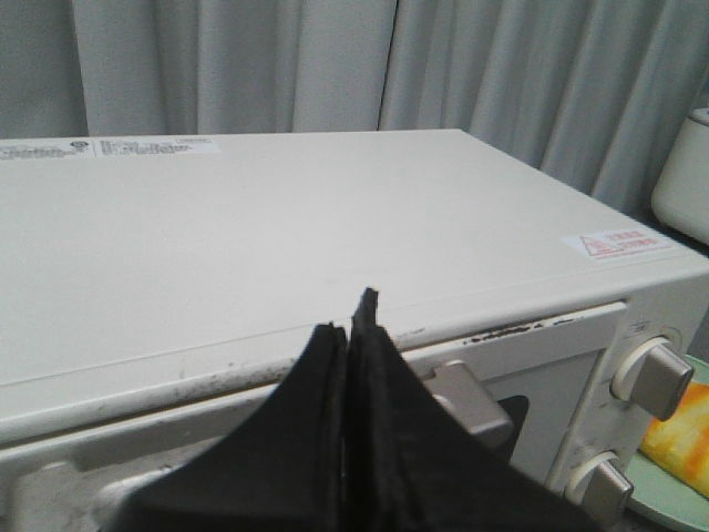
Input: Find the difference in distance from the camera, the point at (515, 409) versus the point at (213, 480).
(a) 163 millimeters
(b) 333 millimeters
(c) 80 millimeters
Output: a
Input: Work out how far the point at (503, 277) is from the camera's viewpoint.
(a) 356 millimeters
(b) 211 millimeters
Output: b
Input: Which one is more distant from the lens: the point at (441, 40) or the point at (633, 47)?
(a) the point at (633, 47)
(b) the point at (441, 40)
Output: a
